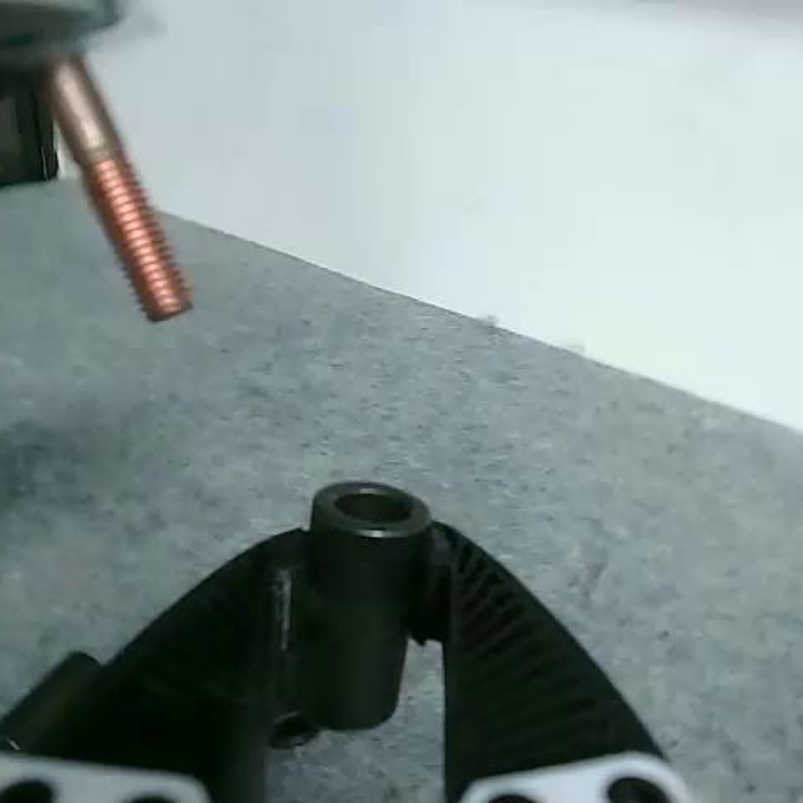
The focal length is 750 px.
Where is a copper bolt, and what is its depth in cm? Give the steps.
Position in the image: (82, 116)
Edge pixels: (56, 62), (172, 315)
Size in pixels = sqrt((172 - 56)**2 + (315 - 62)**2) = 278 px
Real size ~ 4.7 cm
Distance from the camera = focal length * real size / size in pixels = 750 * 4.7 / 278 = 12.7 cm
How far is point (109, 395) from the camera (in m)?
0.395
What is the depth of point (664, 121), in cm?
41.8
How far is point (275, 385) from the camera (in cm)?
42.1
